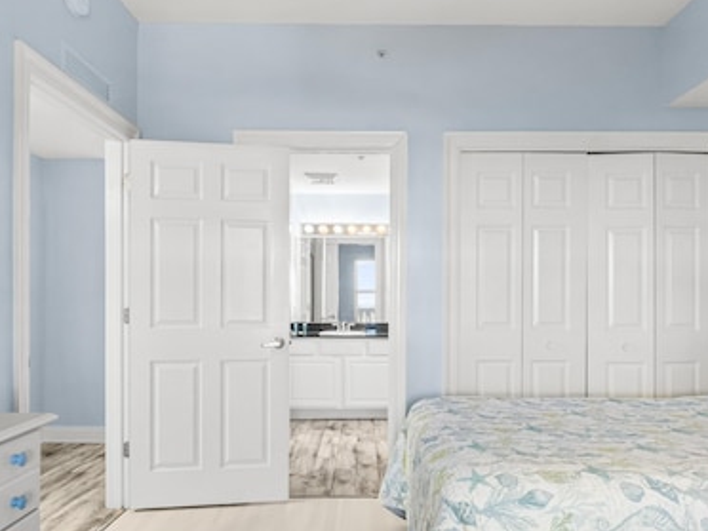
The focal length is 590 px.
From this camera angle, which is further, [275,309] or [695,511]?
[275,309]

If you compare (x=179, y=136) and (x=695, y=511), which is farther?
(x=179, y=136)

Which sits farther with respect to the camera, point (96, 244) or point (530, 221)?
point (96, 244)

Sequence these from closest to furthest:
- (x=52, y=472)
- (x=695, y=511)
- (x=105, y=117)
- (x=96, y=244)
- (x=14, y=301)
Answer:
(x=695, y=511)
(x=14, y=301)
(x=105, y=117)
(x=52, y=472)
(x=96, y=244)

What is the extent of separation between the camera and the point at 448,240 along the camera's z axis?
11.4 feet

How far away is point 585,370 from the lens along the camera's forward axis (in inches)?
136

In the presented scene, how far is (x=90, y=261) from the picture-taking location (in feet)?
16.0

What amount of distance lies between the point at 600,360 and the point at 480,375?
72 cm

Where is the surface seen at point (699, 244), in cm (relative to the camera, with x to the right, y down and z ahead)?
(206, -12, 348)

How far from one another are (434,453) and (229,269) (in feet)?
5.76

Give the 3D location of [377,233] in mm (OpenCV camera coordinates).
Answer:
(268, -342, 6495)

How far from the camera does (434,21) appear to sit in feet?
11.5

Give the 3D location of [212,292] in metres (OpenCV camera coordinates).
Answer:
(-0.79, 0.15, 3.30)

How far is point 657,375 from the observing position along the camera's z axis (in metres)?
3.45

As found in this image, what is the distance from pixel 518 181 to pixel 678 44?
1.13m

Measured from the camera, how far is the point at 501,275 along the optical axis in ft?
11.5

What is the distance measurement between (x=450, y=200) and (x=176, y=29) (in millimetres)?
1907

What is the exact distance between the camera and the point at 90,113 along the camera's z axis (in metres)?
2.90

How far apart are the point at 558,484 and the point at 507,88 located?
2563 mm

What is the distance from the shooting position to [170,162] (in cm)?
331

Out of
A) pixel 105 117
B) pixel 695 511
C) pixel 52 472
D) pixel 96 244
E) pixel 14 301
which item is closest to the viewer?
pixel 695 511

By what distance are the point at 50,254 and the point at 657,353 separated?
454 cm

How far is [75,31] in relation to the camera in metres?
2.82
